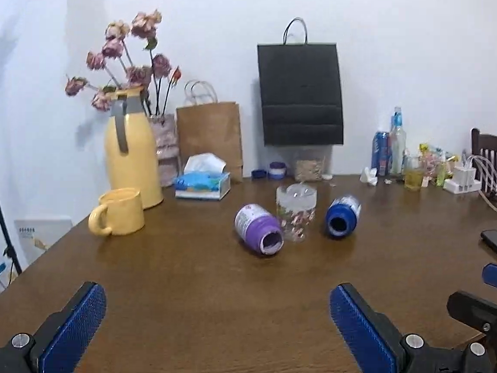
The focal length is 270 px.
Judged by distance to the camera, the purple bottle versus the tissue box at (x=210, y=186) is closer.
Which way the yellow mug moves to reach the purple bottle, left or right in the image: right.
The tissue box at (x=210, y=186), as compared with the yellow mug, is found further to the right in the image.
